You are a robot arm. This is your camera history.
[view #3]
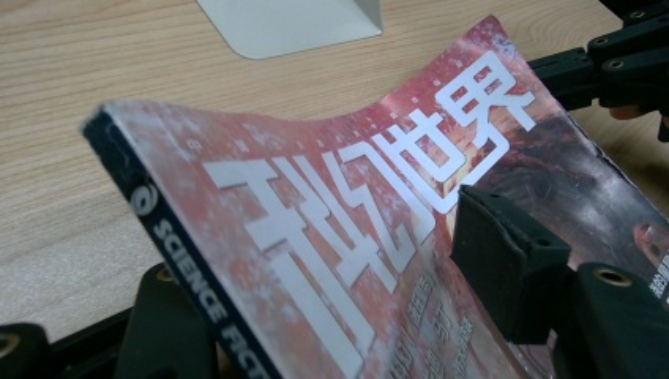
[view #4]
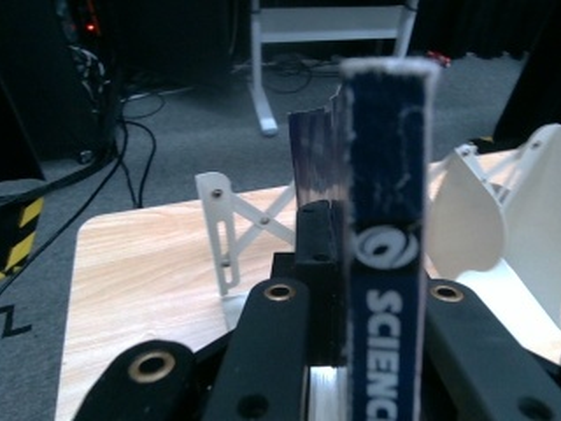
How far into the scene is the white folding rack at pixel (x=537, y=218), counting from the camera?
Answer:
About 15.2 inches.
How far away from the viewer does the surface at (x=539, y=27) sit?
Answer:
About 88.7 inches.
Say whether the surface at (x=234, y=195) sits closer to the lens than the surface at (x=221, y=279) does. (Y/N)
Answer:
Y.
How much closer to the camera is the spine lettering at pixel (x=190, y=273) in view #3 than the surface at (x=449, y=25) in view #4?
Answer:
82.9 inches.
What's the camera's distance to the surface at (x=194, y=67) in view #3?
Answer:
About 5.2 inches.
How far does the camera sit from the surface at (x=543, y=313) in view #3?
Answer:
About 2.7 inches.
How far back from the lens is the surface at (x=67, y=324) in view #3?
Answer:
About 3.2 inches.
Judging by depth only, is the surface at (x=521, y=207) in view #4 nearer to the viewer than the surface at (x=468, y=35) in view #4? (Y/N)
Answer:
Y.
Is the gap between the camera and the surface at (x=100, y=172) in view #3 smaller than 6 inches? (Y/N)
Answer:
Y.
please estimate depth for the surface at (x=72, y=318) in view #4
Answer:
About 15.3 inches.
